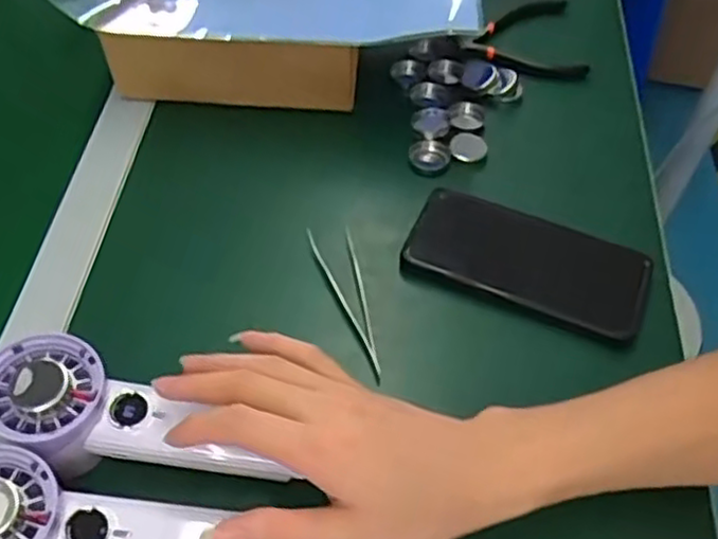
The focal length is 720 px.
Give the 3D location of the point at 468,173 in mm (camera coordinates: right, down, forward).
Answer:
(85, -75, 567)

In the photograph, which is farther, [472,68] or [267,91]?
[472,68]

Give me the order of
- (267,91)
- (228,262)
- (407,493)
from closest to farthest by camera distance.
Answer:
1. (407,493)
2. (267,91)
3. (228,262)

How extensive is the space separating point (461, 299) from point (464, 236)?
4.4 cm

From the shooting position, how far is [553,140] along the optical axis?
0.60 meters

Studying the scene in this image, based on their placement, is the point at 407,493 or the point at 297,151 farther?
the point at 297,151

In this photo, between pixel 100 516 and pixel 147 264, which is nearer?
pixel 100 516

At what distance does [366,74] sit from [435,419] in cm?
34.0

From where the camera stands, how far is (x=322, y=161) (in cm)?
67.6

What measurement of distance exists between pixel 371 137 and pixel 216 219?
193 mm

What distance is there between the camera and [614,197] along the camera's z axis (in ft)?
1.86

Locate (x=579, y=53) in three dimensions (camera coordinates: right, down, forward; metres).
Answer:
(0.191, -0.187, 0.636)

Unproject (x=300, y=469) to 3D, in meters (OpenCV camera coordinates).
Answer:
(-0.027, 0.090, 0.324)

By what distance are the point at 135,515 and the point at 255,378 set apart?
93mm

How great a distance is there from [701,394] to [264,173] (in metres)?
0.45

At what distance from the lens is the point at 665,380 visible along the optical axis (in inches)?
14.90

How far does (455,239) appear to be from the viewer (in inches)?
19.57

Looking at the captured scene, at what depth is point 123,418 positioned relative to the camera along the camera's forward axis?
38.3 cm

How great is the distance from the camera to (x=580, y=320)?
18.22 inches

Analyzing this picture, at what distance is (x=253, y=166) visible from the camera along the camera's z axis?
693 millimetres

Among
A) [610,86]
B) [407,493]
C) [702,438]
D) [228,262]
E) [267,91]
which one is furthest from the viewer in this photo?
[228,262]

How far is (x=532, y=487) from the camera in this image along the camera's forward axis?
13.15 inches

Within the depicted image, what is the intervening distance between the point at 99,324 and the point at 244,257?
0.18 metres
